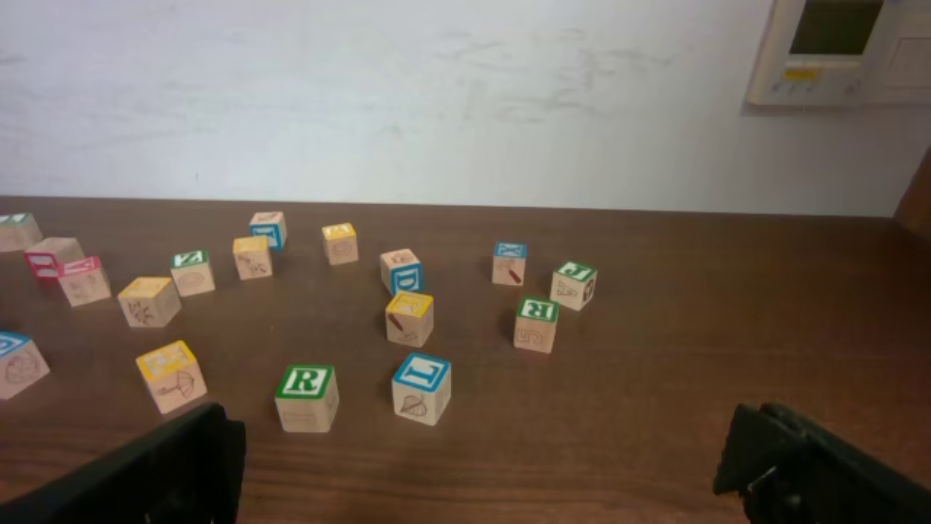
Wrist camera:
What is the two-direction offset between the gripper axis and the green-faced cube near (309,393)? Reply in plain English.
The gripper should go 0.10 m left and 0.13 m down.

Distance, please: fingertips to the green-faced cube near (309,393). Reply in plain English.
Looks like 0.23 m.

